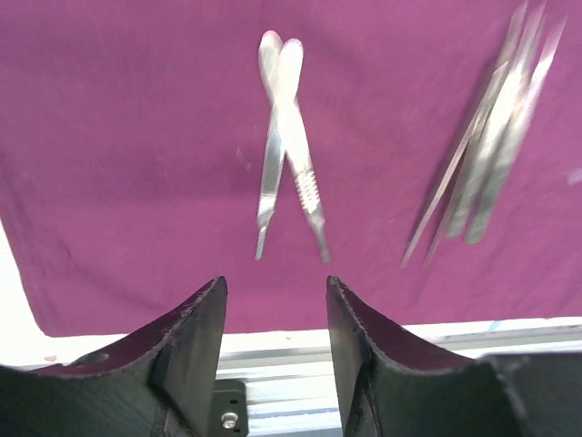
Checking: how far is point (x=282, y=318) from point (x=5, y=292)? [centimeters] Tell me briefly.

The estimated distance from point (x=5, y=292) to point (x=282, y=318) is 17.7 centimetres.

depth of point (x=282, y=318)
[centimeters] Tell me briefly.

The estimated depth of point (x=282, y=318) from the camera is 25.5 centimetres.

What is the distance between the camera and point (x=386, y=186)? [centimeters] Tell me briefly.

In camera coordinates, point (x=386, y=186) has a depth of 21.0 centimetres.

Is point (x=285, y=189) in excess of 9 centimetres from the lens? Return a boolean.

true

